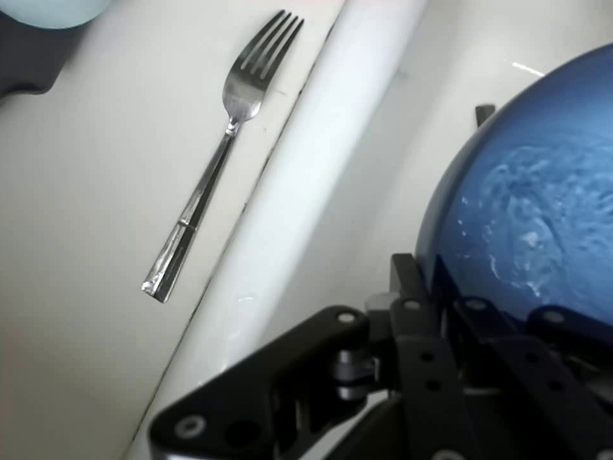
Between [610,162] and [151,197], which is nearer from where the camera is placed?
[610,162]

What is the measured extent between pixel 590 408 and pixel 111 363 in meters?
0.317

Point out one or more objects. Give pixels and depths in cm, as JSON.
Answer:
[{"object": "blue bowl", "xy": [611, 210], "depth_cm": 16.6}, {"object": "fork", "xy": [222, 153], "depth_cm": 30.7}, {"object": "pale counter", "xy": [80, 224], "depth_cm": 33.1}]

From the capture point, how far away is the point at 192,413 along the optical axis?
0.089 meters

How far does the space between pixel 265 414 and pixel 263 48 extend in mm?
253

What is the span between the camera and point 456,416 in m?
0.077

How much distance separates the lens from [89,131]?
32.6cm

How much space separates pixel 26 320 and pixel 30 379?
4.2 cm

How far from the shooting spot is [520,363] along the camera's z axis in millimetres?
93

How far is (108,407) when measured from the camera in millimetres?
332

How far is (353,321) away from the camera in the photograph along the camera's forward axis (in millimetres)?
118

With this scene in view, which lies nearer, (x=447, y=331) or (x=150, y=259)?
(x=447, y=331)

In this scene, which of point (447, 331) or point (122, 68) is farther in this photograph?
point (122, 68)

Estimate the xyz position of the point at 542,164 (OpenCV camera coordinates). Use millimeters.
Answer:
(84, -23, 164)

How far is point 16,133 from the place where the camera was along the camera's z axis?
0.338 metres

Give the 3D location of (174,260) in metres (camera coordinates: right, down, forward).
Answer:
(-0.088, 0.020, 0.318)

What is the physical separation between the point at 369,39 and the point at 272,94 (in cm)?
6.8

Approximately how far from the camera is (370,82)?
0.283m
